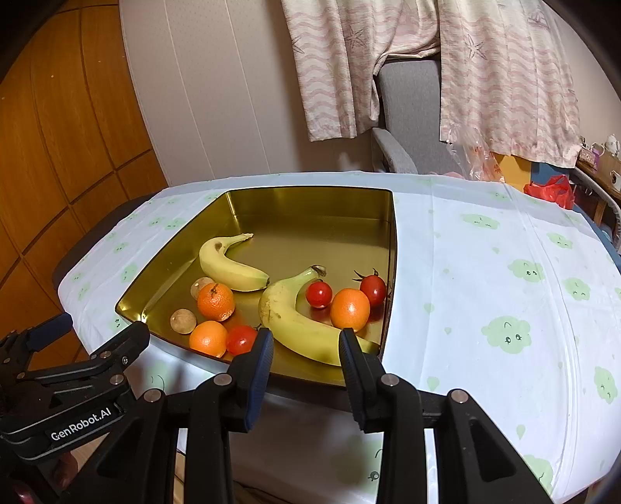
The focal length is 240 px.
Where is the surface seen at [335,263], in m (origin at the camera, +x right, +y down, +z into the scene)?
(0.036, -0.009, 0.283)

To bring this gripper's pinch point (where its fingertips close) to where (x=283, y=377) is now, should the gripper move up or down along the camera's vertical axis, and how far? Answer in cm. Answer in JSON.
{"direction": "down", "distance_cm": 2.8}

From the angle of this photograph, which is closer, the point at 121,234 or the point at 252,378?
the point at 252,378

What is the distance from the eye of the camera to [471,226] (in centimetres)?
29.5

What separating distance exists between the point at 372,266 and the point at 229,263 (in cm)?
16.6

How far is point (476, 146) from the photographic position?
52.8 centimetres

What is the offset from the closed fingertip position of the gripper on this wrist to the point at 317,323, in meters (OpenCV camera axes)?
(0.009, 0.006, 0.060)

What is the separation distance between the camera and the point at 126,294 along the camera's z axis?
22.3 cm

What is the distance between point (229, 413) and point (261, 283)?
0.646 ft

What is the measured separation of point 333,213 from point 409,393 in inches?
12.56

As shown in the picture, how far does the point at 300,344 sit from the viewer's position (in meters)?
0.182

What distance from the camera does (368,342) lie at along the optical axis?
170 millimetres

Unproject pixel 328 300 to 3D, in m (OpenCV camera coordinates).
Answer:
(0.023, 0.029, 0.229)

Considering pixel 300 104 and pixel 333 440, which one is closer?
pixel 333 440

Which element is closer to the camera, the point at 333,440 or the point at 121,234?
the point at 333,440

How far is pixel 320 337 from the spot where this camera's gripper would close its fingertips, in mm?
52

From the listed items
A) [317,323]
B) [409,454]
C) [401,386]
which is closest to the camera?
[409,454]

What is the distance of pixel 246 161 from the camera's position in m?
1.306

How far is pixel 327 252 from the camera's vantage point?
0.981ft

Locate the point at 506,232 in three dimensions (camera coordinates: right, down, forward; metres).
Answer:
(0.316, -0.060, 0.272)

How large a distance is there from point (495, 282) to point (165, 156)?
6.032ft

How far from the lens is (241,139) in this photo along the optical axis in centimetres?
121.4

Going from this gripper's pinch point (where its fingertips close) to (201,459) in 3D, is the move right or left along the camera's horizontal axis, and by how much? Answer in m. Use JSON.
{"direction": "left", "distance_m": 0.027}

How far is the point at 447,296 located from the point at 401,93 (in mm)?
933

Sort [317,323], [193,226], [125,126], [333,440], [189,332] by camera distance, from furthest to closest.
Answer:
1. [125,126]
2. [193,226]
3. [189,332]
4. [317,323]
5. [333,440]

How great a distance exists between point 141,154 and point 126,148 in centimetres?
14.5

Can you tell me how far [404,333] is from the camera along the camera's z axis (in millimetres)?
199
